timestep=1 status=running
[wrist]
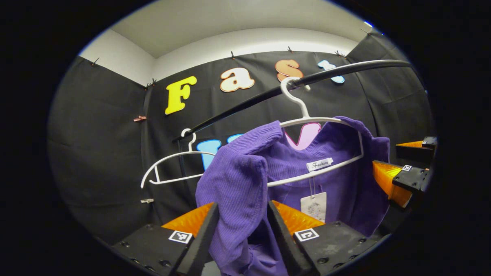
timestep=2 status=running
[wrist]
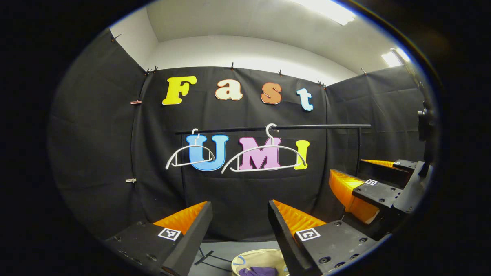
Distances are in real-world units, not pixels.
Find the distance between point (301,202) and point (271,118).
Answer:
958 mm
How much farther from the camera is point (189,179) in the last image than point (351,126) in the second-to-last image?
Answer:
730 mm
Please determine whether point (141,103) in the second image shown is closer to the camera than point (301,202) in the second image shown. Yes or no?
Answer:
Yes
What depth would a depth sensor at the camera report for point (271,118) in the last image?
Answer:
1085 mm
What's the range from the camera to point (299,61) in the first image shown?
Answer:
803 mm
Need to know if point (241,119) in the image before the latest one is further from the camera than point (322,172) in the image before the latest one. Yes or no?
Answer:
Yes
